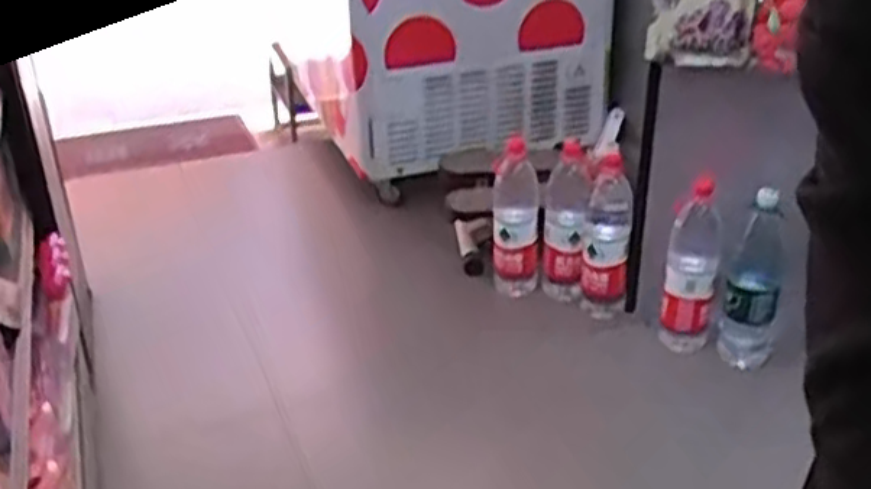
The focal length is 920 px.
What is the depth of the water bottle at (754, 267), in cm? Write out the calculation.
Edge pixels: (767, 186), (742, 370)
True size ≈ 32.0 cm
Apparent size = √((767 − 742)² + (370 − 186)²) = 186 px
Distance from the camera = focal length × true size / apparent size = 920 × 32.0 / 186 = 158.3 cm
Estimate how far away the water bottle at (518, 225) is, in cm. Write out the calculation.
Edge pixels: (515, 134), (515, 297)
True size ≈ 32.2 cm
Apparent size = 297 − 134 = 163 px
Distance from the camera = focal length × true size / apparent size = 920 × 32.2 / 163 = 181.7 cm
